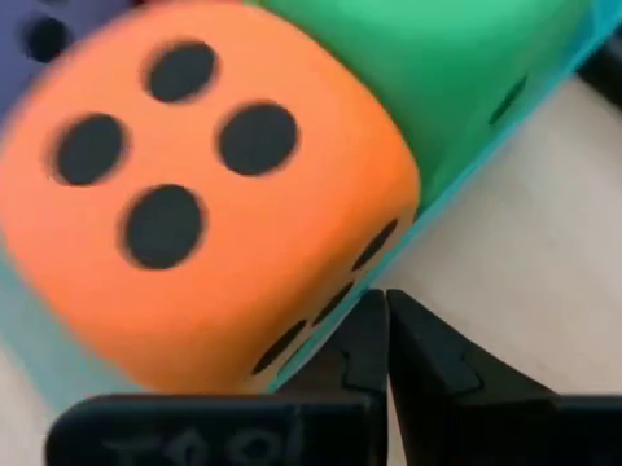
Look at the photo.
Q1. Quick one: depth of the point at (246, 273)?
Options: 83 mm | 496 mm | 273 mm | 151 mm
A1. 83 mm

Q2. What's the camera's distance to the point at (119, 246)?
Options: 134 mm | 87 mm
A2. 87 mm

Q3. For this image, determine the depth of the point at (263, 229).
Options: 85 mm | 42 mm
A3. 85 mm

Q4. What's the depth of the orange die at (197, 194) in this frame?
Options: 43 mm | 88 mm
A4. 88 mm

